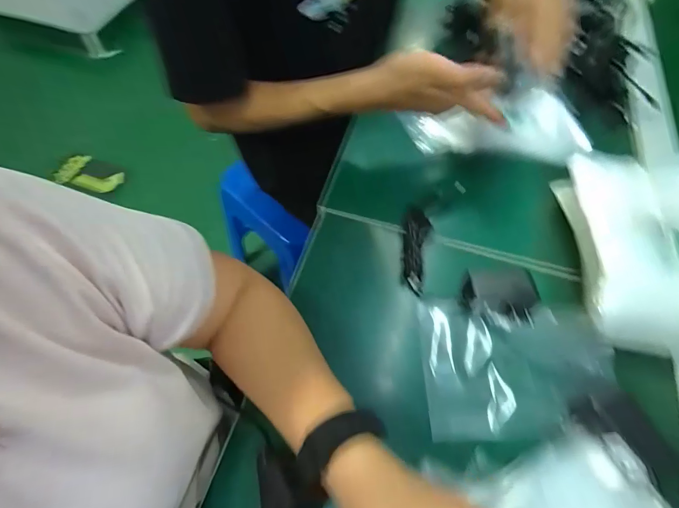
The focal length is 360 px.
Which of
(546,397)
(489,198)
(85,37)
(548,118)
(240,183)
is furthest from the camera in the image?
(85,37)

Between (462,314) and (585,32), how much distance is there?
0.515 m

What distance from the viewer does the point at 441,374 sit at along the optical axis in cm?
35.8

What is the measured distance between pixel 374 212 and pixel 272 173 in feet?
0.799

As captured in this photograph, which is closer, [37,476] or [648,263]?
[37,476]

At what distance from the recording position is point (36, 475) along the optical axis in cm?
15.8

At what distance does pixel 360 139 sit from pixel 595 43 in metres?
0.402

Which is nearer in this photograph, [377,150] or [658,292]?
[658,292]

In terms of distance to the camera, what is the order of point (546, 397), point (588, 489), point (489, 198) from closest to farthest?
point (588, 489)
point (546, 397)
point (489, 198)

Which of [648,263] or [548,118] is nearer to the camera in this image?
[648,263]

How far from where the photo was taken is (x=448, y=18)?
2.145 ft

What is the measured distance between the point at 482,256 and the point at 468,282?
0.042 metres

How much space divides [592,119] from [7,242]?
2.389 feet

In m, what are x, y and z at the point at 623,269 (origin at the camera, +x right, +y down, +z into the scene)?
(0.304, 0.016, 0.385)

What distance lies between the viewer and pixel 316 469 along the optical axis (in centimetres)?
23.2

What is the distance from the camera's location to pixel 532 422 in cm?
33.6

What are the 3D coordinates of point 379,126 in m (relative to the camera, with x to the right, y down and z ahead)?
(0.054, -0.172, 0.485)

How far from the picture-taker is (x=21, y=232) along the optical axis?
15.7cm

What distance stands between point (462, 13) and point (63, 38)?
1728mm

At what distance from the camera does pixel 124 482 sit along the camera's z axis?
0.188 meters

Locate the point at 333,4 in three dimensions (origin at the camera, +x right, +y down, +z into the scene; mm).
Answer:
(-7, -293, 420)

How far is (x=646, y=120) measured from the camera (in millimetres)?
548

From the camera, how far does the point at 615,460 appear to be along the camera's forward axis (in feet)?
1.006
